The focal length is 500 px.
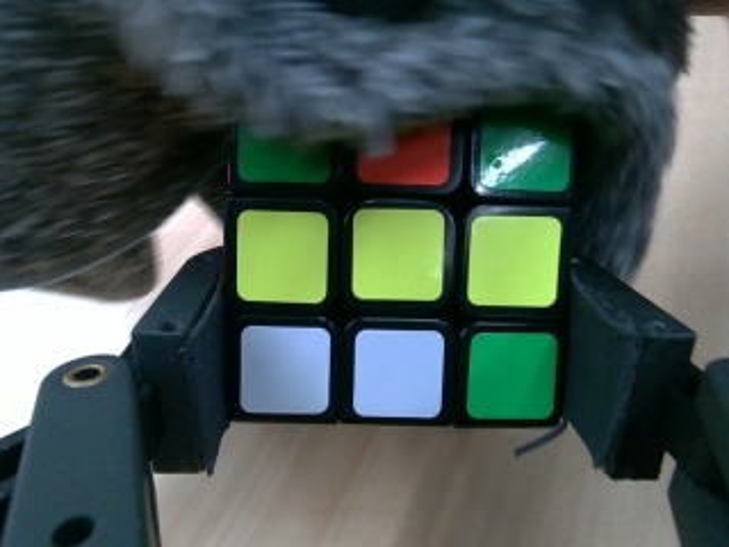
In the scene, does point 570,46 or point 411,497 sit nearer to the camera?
point 570,46

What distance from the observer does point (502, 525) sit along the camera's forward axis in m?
0.139

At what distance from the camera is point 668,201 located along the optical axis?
21.9cm

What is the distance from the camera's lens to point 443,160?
8.4 cm

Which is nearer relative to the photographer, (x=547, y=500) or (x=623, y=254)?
(x=623, y=254)

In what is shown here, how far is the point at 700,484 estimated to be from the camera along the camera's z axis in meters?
0.066

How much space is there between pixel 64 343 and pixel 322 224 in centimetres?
20.1

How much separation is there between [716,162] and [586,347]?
20.4 cm

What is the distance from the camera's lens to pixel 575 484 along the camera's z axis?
0.144 meters

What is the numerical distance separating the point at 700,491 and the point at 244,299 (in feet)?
0.232

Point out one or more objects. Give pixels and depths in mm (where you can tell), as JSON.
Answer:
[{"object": "sock", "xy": [78, 137]}, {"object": "cube", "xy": [399, 331], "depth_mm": 86}]

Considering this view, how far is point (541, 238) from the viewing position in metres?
0.085

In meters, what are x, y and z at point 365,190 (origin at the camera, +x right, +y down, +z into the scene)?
(0.000, -0.014, 0.085)

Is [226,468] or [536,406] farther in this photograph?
[226,468]

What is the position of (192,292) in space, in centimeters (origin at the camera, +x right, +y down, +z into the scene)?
(-2.9, 0.3, 8.3)

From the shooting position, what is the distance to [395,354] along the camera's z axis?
86 millimetres

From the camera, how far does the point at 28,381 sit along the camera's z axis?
213 millimetres

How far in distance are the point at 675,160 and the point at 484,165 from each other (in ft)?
0.660
